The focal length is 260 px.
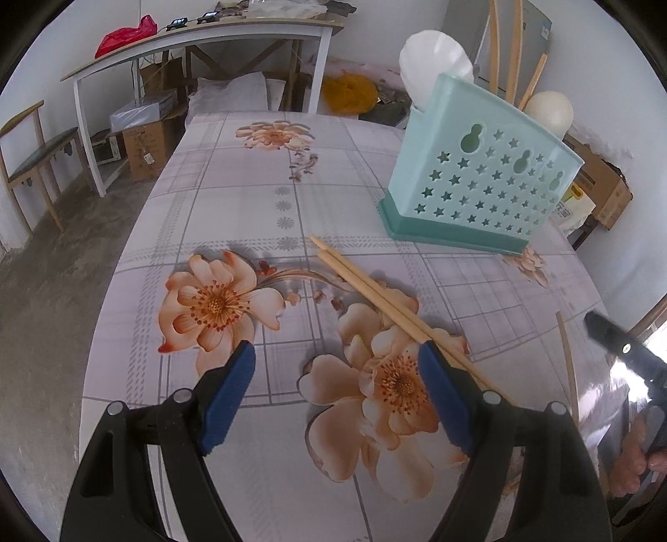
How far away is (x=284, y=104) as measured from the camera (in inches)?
48.61

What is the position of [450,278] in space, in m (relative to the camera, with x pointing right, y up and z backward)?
(0.096, 0.002, -0.198)

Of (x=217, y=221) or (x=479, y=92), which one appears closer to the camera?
(x=479, y=92)

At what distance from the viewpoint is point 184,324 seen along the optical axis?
5.30 inches

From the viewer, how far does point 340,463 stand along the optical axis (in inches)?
4.01

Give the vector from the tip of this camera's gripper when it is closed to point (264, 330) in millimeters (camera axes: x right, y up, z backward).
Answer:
(-40, 6, -13)

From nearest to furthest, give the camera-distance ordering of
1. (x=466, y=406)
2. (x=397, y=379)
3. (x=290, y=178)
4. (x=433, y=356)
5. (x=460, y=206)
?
(x=466, y=406) → (x=433, y=356) → (x=397, y=379) → (x=460, y=206) → (x=290, y=178)

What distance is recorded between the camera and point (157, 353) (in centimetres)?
11.9

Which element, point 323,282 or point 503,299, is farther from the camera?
point 503,299

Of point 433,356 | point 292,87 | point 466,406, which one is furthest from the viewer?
point 292,87

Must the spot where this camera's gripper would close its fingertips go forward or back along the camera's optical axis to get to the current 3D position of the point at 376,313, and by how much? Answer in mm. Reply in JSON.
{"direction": "forward", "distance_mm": 34}

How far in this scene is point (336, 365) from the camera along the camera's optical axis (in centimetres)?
13.8

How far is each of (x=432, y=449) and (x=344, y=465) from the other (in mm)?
50

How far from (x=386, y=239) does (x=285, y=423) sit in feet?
0.532

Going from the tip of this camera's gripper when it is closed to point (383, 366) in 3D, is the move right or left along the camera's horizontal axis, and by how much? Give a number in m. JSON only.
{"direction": "right", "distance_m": 0.029}

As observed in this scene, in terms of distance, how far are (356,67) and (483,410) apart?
194.5cm

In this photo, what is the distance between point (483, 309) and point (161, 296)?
0.785 feet

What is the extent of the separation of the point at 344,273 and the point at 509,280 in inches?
6.80

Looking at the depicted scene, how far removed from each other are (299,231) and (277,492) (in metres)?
0.178

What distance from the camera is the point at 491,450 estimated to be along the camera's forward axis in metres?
0.046

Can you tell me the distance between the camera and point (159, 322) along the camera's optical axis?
131 mm

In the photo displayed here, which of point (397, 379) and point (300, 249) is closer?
point (397, 379)

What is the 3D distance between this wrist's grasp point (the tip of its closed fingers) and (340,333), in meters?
0.021

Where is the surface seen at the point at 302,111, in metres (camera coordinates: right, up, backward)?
(-0.191, 1.027, -1.304)

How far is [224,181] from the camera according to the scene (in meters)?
0.230

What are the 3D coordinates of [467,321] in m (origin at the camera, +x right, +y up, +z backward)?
(0.100, -0.030, -0.173)

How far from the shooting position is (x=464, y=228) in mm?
212
